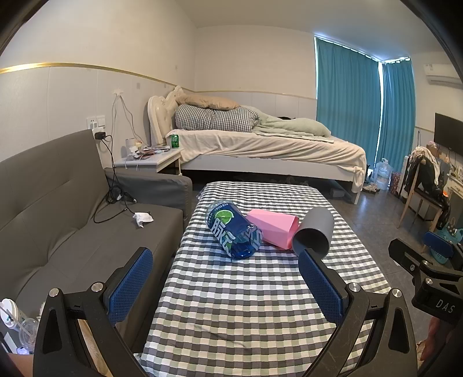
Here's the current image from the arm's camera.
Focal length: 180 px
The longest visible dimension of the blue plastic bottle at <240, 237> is 119 mm.
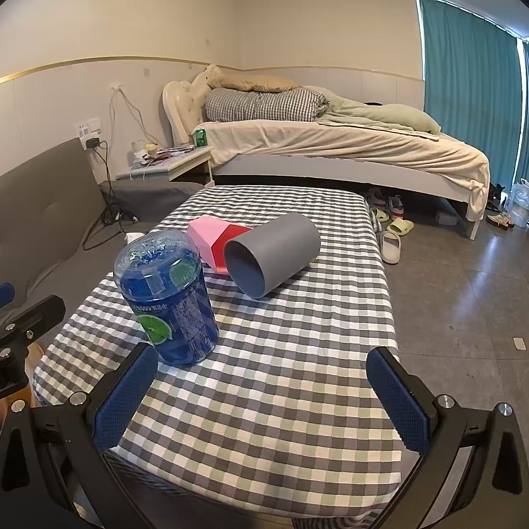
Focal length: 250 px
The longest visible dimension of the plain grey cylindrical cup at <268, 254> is 116 mm.
